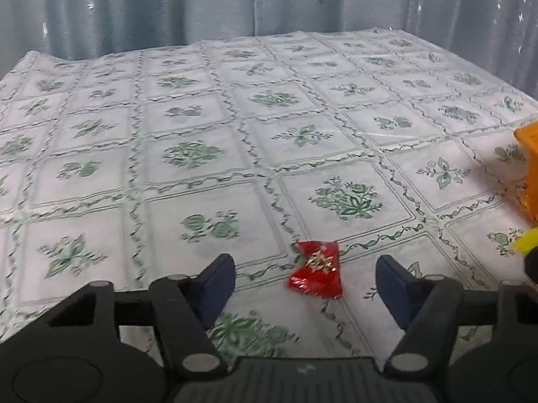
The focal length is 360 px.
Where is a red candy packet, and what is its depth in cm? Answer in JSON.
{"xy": [318, 276], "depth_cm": 20.0}
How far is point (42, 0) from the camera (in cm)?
43.9
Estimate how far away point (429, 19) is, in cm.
83.9
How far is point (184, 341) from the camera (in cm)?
6.6
